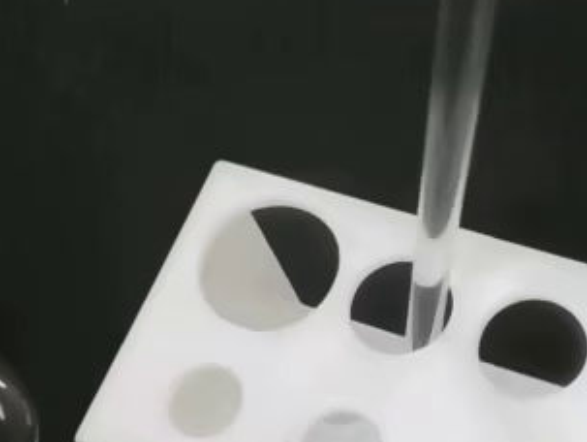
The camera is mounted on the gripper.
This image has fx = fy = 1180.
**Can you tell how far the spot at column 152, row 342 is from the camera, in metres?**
The camera is 0.257 metres from the spot at column 152, row 342.

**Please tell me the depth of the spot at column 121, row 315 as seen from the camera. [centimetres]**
Estimated at 36.3 centimetres.

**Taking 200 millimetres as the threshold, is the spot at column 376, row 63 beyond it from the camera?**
yep

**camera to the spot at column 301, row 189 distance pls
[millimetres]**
267 millimetres from the camera.

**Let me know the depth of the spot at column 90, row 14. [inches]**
Roughly 16.6 inches.

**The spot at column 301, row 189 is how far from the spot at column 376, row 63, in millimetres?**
I'd say 129 millimetres.

